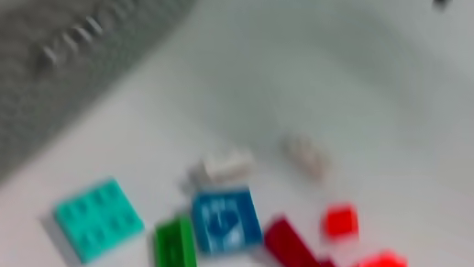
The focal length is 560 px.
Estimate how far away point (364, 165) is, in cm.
36.9
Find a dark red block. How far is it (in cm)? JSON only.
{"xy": [283, 242], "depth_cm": 30.0}
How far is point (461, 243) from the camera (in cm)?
36.3
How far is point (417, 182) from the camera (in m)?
0.38
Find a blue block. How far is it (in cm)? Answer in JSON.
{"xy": [98, 218], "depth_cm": 26.6}
